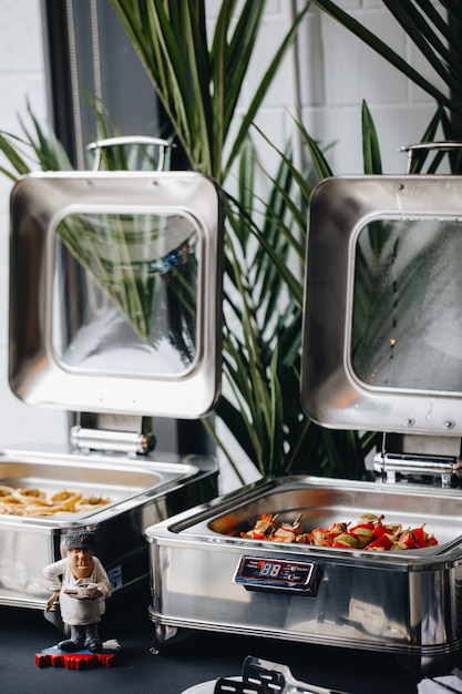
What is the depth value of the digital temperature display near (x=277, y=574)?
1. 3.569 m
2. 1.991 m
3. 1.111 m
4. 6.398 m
2
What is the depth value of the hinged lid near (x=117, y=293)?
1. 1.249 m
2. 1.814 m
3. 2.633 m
3
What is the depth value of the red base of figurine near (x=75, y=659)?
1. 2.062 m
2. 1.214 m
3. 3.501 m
1
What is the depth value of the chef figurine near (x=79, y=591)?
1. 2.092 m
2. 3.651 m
1
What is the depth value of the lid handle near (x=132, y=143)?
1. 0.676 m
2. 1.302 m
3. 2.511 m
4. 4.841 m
3
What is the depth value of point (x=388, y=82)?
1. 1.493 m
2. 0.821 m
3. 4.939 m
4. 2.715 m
4
